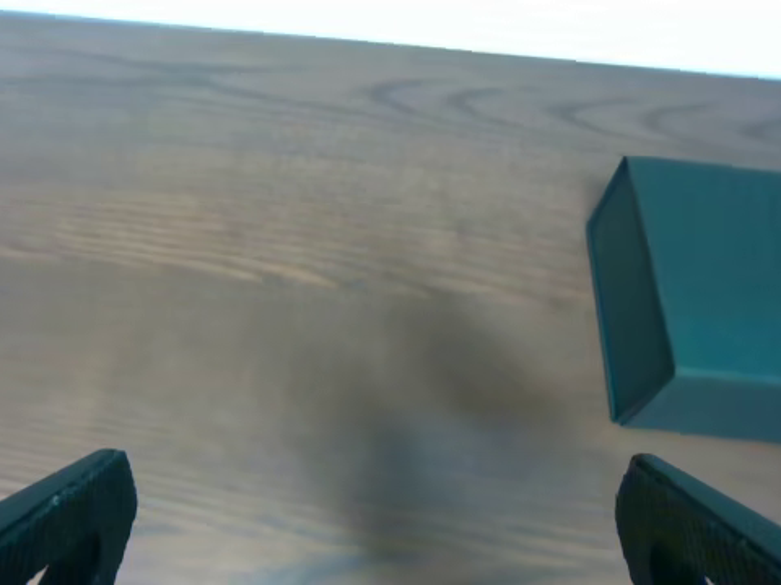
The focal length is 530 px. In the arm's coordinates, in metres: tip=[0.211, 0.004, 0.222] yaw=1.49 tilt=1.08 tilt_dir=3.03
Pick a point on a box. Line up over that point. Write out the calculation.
Box: at (737, 252)
Going straight down, the gripper lands: below the picture
Error right in the picture: about 0.238 m
Error up in the picture: about 0.187 m
Picture right, in the arm's axes = (cos(yaw), sin(yaw)) = (cos(1.49), sin(1.49)) = (0.081, 0.997)
Picture up, in the arm's axes = (-sin(yaw), cos(yaw)) = (-0.997, 0.081)
Move = error right * picture right + error up * picture up = 0.238 * (0.081, 0.997) + 0.187 * (-0.997, 0.081) = (-0.167, 0.252) m
New position = tip + move = (0.211, 0.004) + (-0.167, 0.252) = (0.044, 0.256) m
Distance to move = sqrt((-0.167)^2 + 0.252^2) = 0.302 m
Lined up before moving (within 0.02 m)? 0.302 >= 0.02, so no
